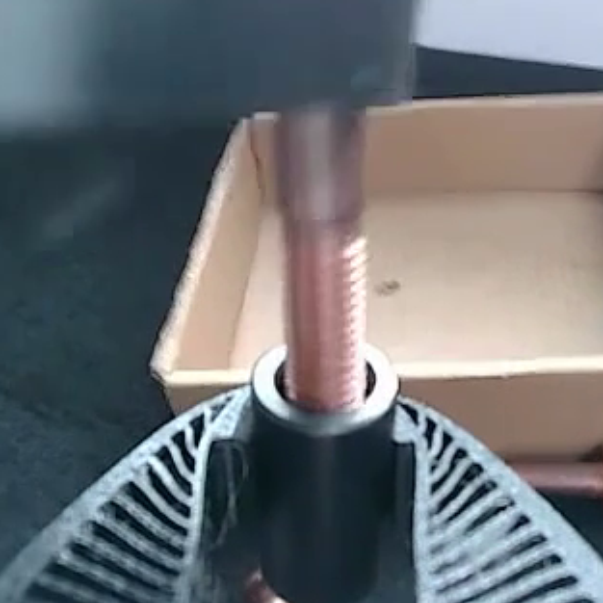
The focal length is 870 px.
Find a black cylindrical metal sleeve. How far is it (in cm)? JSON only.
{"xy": [322, 465], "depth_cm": 11.4}
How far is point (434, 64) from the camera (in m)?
0.470
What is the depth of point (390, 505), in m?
0.123
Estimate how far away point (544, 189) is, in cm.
37.0
